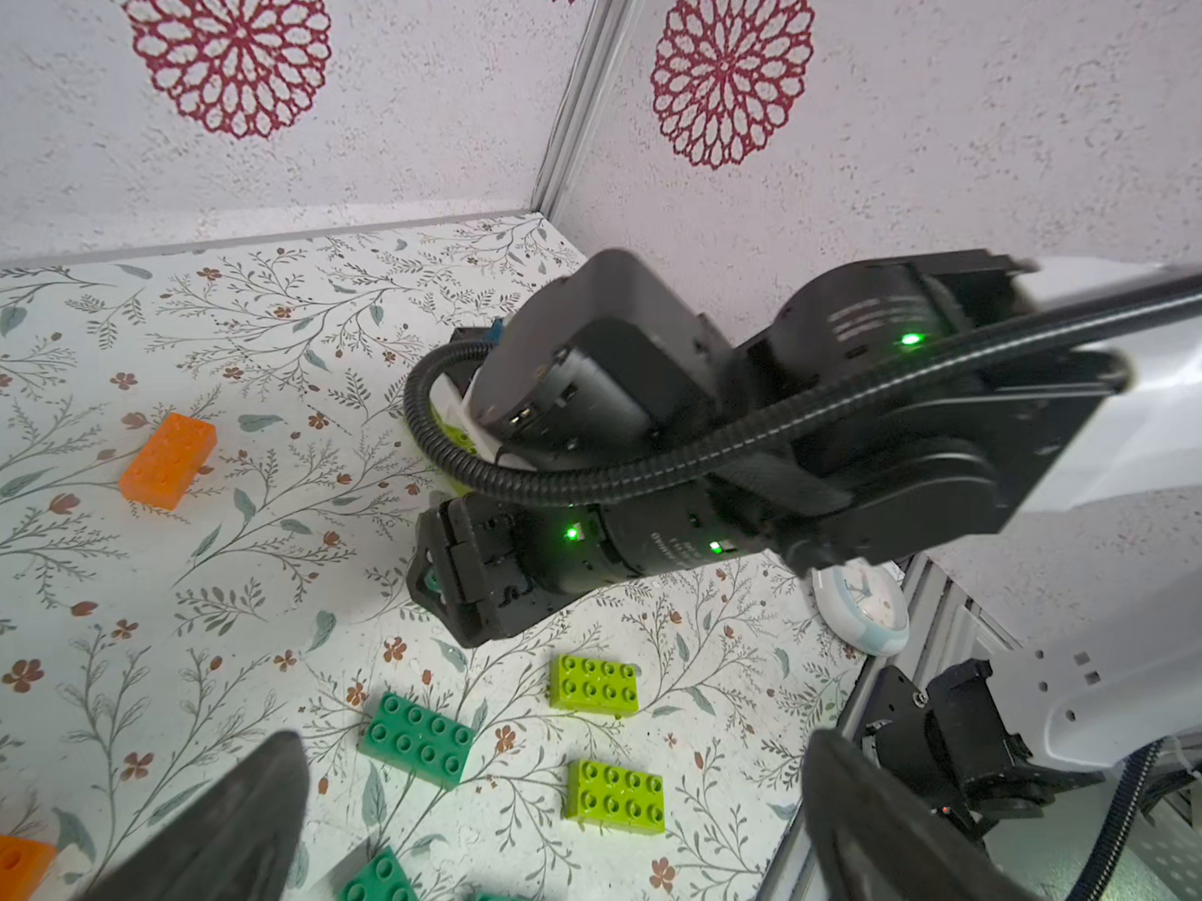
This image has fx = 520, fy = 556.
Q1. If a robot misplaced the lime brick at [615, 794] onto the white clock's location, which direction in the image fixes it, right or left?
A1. left

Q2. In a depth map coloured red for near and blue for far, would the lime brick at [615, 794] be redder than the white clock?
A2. yes

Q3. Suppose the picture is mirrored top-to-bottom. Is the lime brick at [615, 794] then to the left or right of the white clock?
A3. left

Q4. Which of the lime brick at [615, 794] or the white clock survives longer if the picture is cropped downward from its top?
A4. the lime brick

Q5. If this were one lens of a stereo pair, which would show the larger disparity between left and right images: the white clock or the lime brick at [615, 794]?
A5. the lime brick

